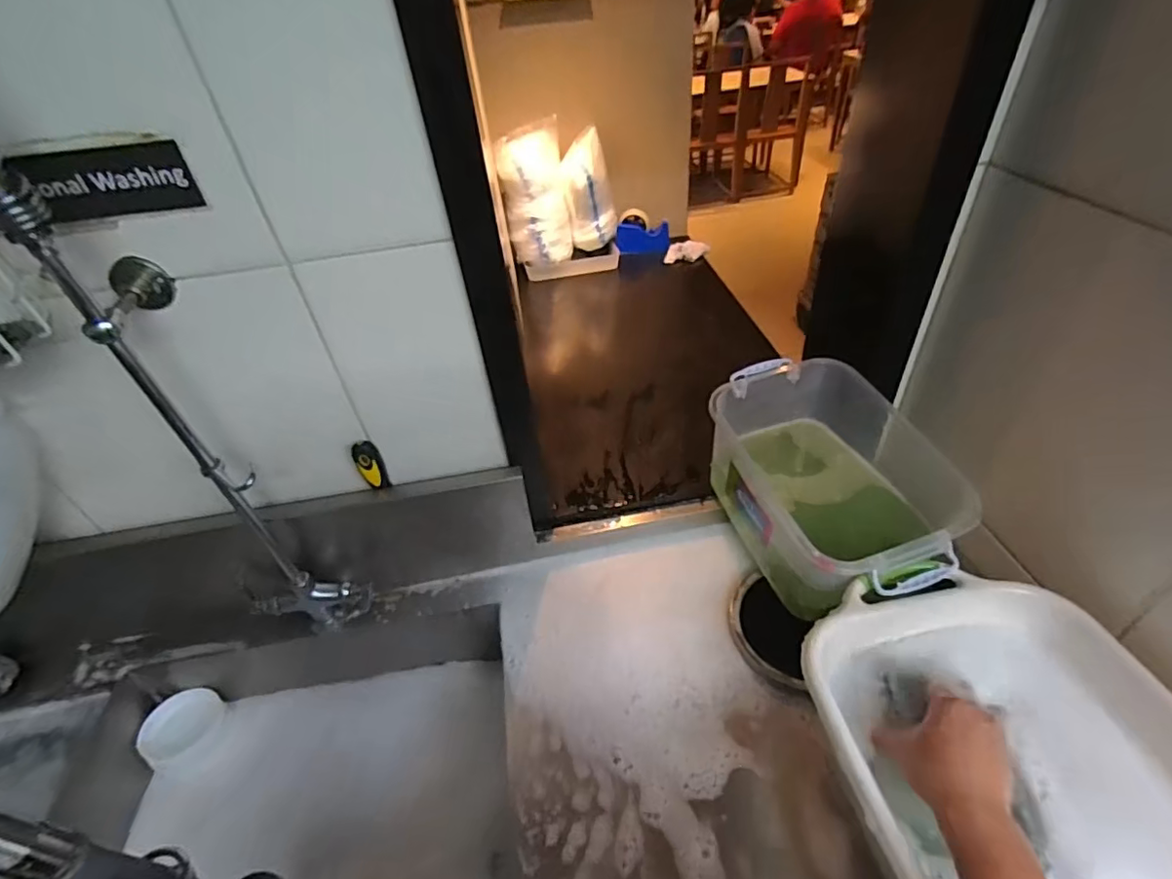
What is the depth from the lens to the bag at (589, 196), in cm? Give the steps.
Edges: (580, 133), (598, 250)
True span across the line of sight ~ 33.0 cm
Span in pixels = sqrt((598 - 580)**2 + (250 - 133)**2) = 118 px
Focal length ~ 560 px
Depth = focal length * true span / span in pixels = 560 * 33.0 / 118 = 156.6 cm
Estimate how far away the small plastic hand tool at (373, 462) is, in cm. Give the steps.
Edges: (360, 441), (380, 490)
True span across the line of sight ~ 7.5 cm
Span in pixels = sqrt((380 - 360)**2 + (490 - 441)**2) = 53 px
Depth = focal length * true span / span in pixels = 560 * 7.5 / 53 = 79.2 cm
